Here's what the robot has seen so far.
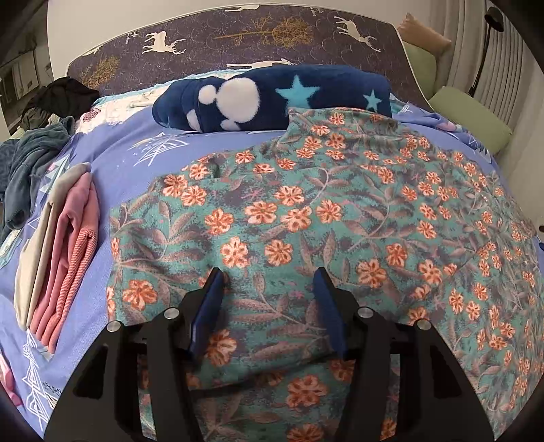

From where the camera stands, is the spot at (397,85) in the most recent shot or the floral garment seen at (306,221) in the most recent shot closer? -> the floral garment seen at (306,221) in the most recent shot
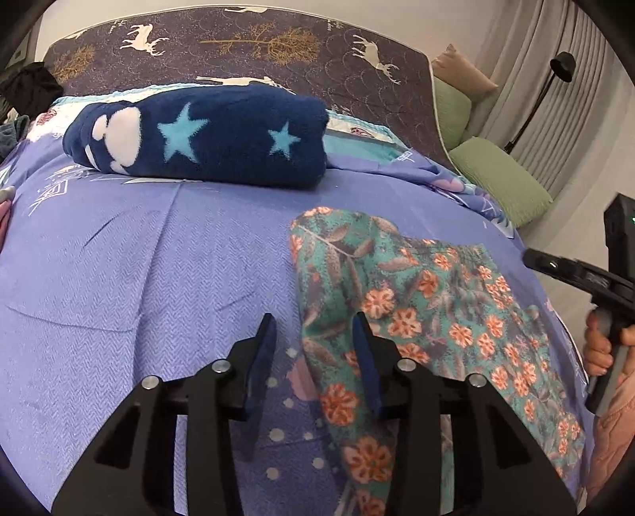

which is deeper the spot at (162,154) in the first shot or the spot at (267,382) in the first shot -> the spot at (162,154) in the first shot
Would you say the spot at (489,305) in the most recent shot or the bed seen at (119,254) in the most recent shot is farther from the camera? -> the spot at (489,305) in the most recent shot
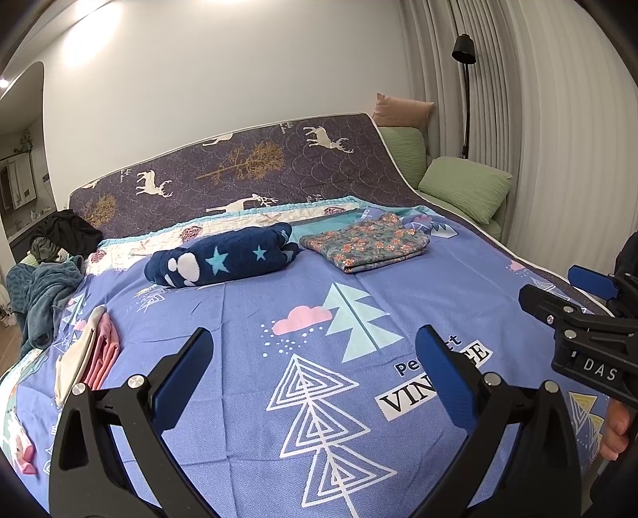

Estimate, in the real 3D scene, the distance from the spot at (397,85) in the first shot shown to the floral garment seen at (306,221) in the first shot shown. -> 41.4 inches
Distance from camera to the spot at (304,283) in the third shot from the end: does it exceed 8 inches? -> no
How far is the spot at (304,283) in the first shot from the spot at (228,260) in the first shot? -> 1.8 inches
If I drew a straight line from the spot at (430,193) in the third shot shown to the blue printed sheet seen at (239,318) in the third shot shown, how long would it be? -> 48.7 inches
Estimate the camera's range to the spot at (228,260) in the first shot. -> 4.6 inches
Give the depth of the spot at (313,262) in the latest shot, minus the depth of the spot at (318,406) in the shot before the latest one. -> 16.2 inches
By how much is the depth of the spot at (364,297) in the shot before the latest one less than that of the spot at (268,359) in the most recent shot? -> 6.5 inches
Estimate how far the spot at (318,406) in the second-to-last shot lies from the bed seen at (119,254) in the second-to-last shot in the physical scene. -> 5.6 inches
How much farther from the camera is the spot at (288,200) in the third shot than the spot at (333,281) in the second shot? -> 35.6 inches
